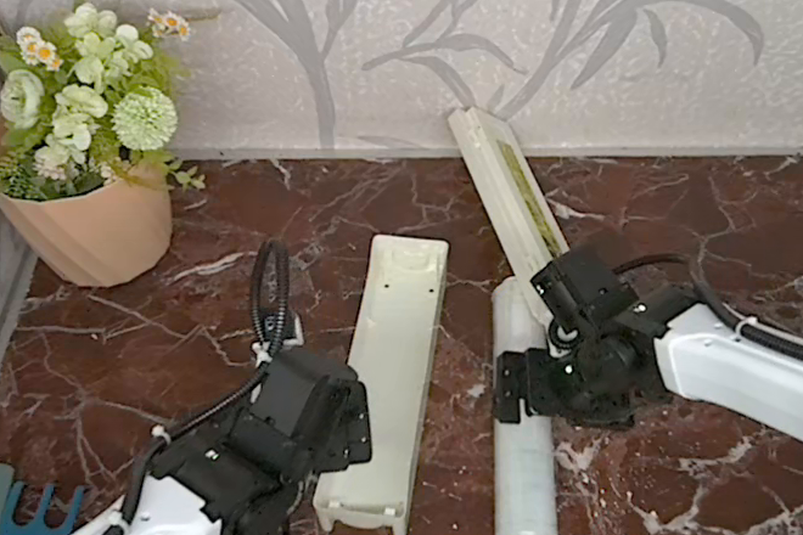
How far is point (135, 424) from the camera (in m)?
0.977
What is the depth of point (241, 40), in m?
1.128
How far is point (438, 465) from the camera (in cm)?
94.8
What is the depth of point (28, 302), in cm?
108.4
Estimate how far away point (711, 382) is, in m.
0.631
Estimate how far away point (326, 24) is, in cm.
112.0
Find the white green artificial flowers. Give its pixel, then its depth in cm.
(90, 101), 88.5 cm
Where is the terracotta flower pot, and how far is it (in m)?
(106, 236), 0.980 m
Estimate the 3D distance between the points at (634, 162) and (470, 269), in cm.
29.6
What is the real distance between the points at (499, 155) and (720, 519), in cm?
50.9
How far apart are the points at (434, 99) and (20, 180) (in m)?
0.524
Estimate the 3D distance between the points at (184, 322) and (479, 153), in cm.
41.9
